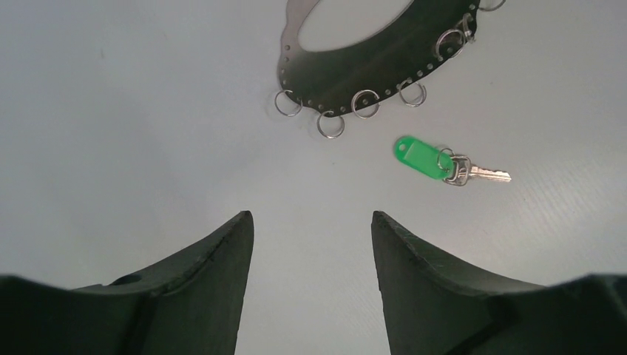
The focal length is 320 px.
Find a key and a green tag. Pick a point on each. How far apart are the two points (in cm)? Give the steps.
Key: at (466, 171), depth ≈ 25.7 cm
Green tag: at (416, 154), depth ≈ 25.8 cm
Difference across the image ≈ 4.3 cm
Depth difference = 25.8 − 25.7 = 0.1 cm
Straight-line distance = √(difference across the image² + depth difference²) = √(4.3² + 0.1²) = 4.3 cm
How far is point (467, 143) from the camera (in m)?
0.26
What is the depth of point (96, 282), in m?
0.30
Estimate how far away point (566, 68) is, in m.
0.24
